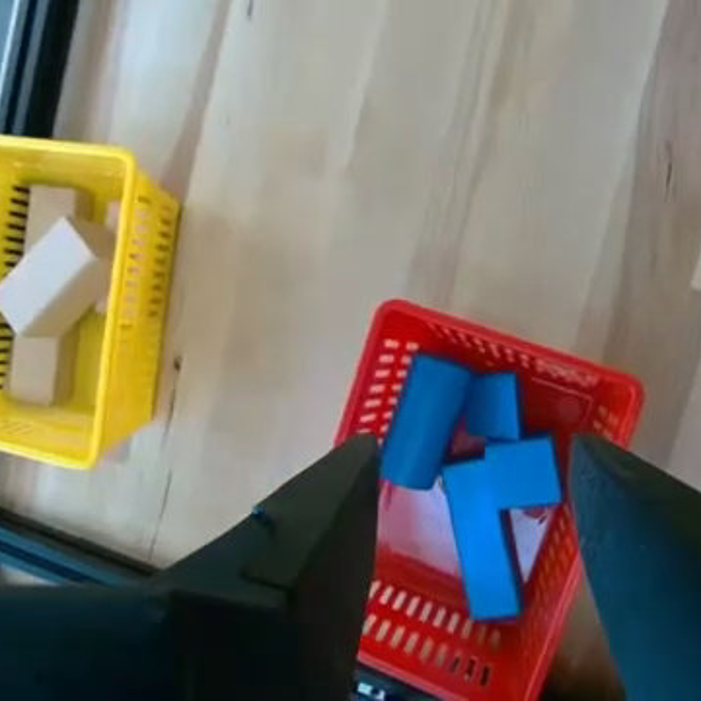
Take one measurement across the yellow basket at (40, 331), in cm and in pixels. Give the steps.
Physical span ≈ 15.7 cm
Opposite edges: (25, 458), (65, 141)
Span in the image = √((65 − 25)² + (458 − 141)²) = 320 px
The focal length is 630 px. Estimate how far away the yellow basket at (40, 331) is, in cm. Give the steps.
Depth = focal length × physical span ÷ span in the image = 630 × 15.7 ÷ 320 = 30.9 cm
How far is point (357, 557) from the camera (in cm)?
8.0
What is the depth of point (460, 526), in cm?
29.9
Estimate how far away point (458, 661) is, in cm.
29.3
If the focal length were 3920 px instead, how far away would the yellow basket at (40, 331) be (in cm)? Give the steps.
Depth = focal length × physical span ÷ span in the image = 3920 × 15.7 ÷ 320 = 192.3 cm
